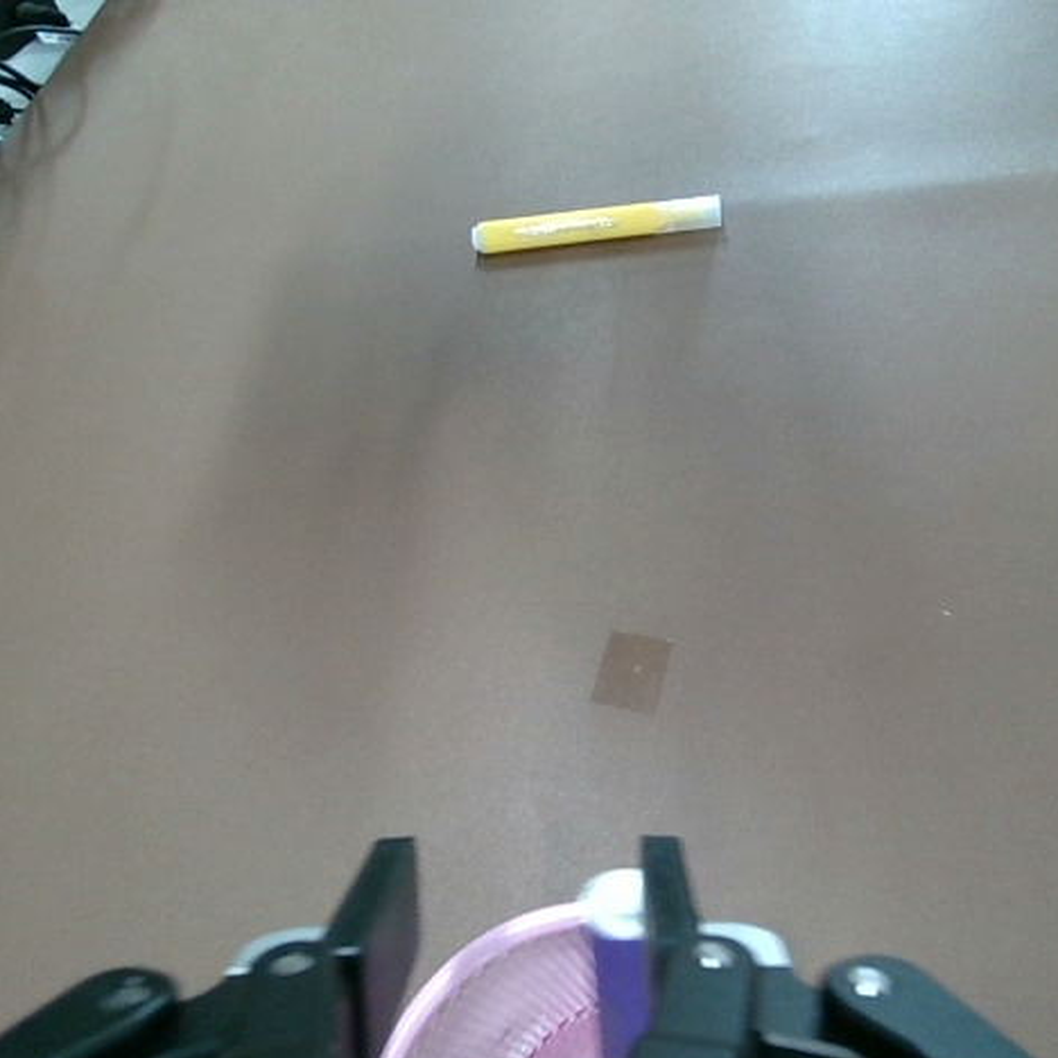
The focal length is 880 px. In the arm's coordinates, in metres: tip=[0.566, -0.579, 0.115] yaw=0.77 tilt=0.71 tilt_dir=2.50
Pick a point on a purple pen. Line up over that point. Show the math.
Purple pen: at (620, 998)
Going straight down, the gripper lands at: (559, 921)
Gap right in the picture ~ 0.014 m
Gap up in the picture ~ -0.017 m
Picture right, in the arm's axes = (cos(yaw), sin(yaw)) = (cos(0.77), sin(0.77)) = (0.718, 0.696)
Picture up, in the arm's axes = (-sin(yaw), cos(yaw)) = (-0.696, 0.718)
Move = gap right * picture right + gap up * picture up = 0.014 * (0.718, 0.696) + (-0.017) * (-0.696, 0.718) = (0.022, -0.002) m
Goal = tip + move = (0.566, -0.579) + (0.022, -0.002) = (0.588, -0.581) m
Distance to move = sqrt(0.022**2 + (-0.002)**2) = 0.022 m
Already lined up (within 0.02 m)? 0.022 >= 0.02, so no
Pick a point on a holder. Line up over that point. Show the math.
Holder: at (509, 1018)
Going straight down, the gripper lands at: (559, 921)
Gap right in the picture ~ -0.013 m
Gap up in the picture ~ -0.016 m
Picture right, in the arm's axes = (cos(yaw), sin(yaw)) = (cos(0.77), sin(0.77)) = (0.718, 0.696)
Picture up, in the arm's axes = (-sin(yaw), cos(yaw)) = (-0.696, 0.718)
Move = gap right * picture right + gap up * picture up = -0.013 * (0.718, 0.696) + (-0.016) * (-0.696, 0.718) = (0.002, -0.021) m
Goal = tip + move = (0.566, -0.579) + (0.002, -0.021) = (0.568, -0.600) m
Distance to move = sqrt(0.002**2 + (-0.021)**2) = 0.021 m
Already lined up (within 0.02 m)? 0.021 >= 0.02, so no
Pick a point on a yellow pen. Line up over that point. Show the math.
Yellow pen: at (597, 224)
Going straight down, the gripper lands at: (559, 921)
Gap right in the picture ~ 0.006 m
Gap up in the picture ~ 0.366 m
Picture right, in the arm's axes = (cos(yaw), sin(yaw)) = (cos(0.77), sin(0.77)) = (0.718, 0.696)
Picture up, in the arm's axes = (-sin(yaw), cos(yaw)) = (-0.696, 0.718)
Move = gap right * picture right + gap up * picture up = 0.006 * (0.718, 0.696) + 0.366 * (-0.696, 0.718) = (-0.250, 0.267) m
Goal = tip + move = (0.566, -0.579) + (-0.250, 0.267) = (0.316, -0.312) m
Distance to move = sqrt((-0.250)**2 + 0.267**2) = 0.366 m
Already lined up (within 0.02 m)? 0.366 >= 0.02, so no
